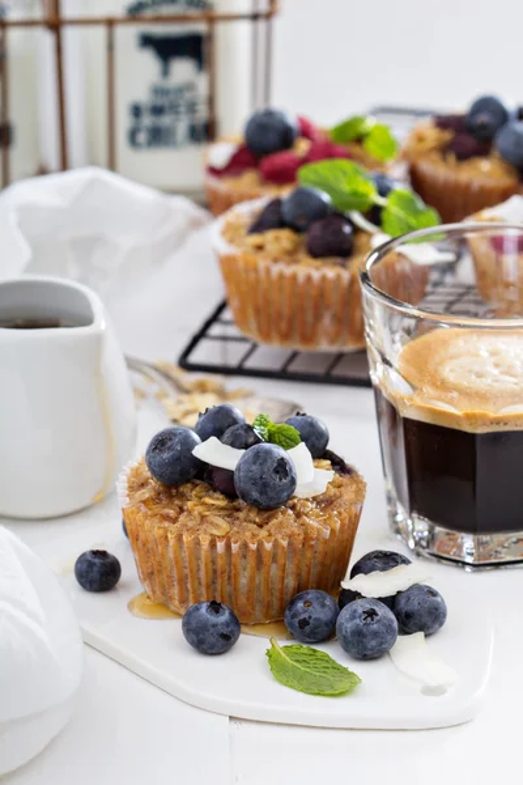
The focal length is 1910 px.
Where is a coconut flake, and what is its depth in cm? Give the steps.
Location: (387, 581)
Edges: (343, 588), (428, 572)
Size in the image = √((428 - 343)² + (588 - 572)²) = 86 px
True size ≈ 2.3 cm
Distance from the camera = focal length × true size / size in the image = 1910 × 2.3 / 86 = 51.1 cm
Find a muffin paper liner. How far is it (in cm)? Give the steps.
Location: (239, 561)
Edges: (137, 564), (347, 561)
Size in the image = √((347 - 137)² + (564 - 561)²) = 210 px
True size ≈ 5.6 cm
Distance from the camera = focal length × true size / size in the image = 1910 × 5.6 / 210 = 50.9 cm
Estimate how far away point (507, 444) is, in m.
0.53
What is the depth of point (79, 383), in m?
0.55
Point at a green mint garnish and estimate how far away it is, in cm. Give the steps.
Location: (366, 195)
Edges: (302, 166), (436, 225)
Size in the image = √((436 - 302)² + (225 - 166)²) = 146 px
True size ≈ 5.1 cm
Distance from the camera = focal length × true size / size in the image = 1910 × 5.1 / 146 = 66.7 cm
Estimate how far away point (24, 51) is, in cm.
87.9
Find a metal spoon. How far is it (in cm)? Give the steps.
Location: (242, 403)
Edges: (128, 368), (294, 414)
Size in the image = √((294 - 128)² + (414 - 368)²) = 172 px
True size ≈ 5.7 cm
Distance from the camera = focal length × true size / size in the image = 1910 × 5.7 / 172 = 63.3 cm
